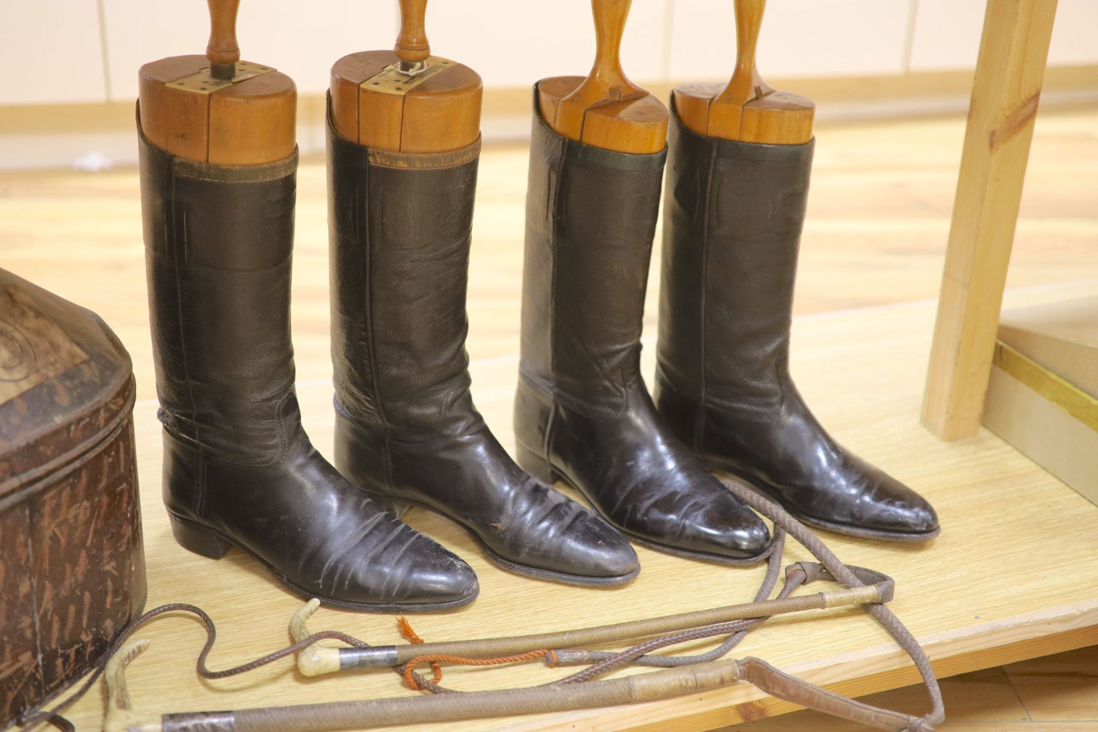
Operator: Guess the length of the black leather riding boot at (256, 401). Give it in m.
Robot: 0.47
